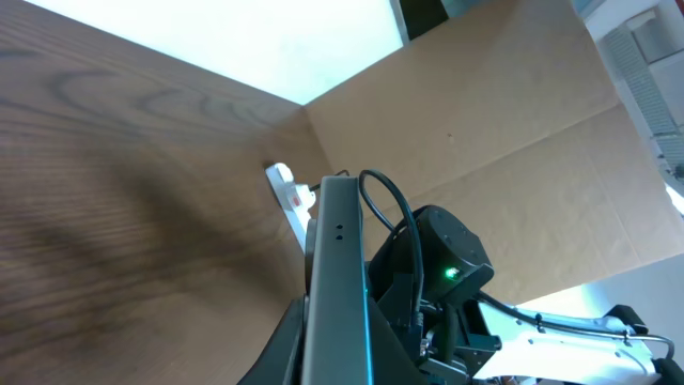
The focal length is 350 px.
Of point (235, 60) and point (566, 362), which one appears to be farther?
point (235, 60)

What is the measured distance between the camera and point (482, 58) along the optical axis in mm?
944

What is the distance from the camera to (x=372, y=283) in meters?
0.27

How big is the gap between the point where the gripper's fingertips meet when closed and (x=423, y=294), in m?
0.16

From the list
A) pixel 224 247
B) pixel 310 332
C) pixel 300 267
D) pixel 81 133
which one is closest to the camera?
pixel 310 332

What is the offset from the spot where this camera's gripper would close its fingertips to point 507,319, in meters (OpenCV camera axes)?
(0.148, 0.081, 0.218)

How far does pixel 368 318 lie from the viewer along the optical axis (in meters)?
0.07

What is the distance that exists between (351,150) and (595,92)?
2.185 feet

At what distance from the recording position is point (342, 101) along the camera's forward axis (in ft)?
3.58

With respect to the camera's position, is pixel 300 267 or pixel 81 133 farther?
pixel 300 267

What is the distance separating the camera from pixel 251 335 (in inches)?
17.94

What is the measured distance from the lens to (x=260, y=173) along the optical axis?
670 mm

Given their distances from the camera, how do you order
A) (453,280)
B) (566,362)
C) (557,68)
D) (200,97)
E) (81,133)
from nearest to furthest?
(453,280) → (566,362) → (81,133) → (200,97) → (557,68)

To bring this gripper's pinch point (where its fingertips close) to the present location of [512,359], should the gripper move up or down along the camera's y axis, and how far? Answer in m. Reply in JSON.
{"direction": "down", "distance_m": 0.110}

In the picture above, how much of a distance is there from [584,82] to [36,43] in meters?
1.07

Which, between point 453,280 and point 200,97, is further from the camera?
point 200,97

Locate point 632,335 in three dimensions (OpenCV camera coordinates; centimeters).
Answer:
(28.2, 13.9, 33.7)

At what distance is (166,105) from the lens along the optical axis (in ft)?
1.64

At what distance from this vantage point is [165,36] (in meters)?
0.52

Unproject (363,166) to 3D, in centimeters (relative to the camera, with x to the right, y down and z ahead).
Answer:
(5.8, -8.3, 107.8)

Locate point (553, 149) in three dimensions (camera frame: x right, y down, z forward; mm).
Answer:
(552, -117, 916)

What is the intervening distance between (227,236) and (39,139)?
241mm

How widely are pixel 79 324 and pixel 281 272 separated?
0.33 m

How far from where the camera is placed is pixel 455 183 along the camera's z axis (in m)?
1.00

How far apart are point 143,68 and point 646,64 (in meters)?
3.45

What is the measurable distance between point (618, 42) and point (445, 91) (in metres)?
2.74

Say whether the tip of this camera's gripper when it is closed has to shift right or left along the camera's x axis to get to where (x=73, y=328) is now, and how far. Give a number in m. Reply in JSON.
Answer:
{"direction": "left", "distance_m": 0.216}
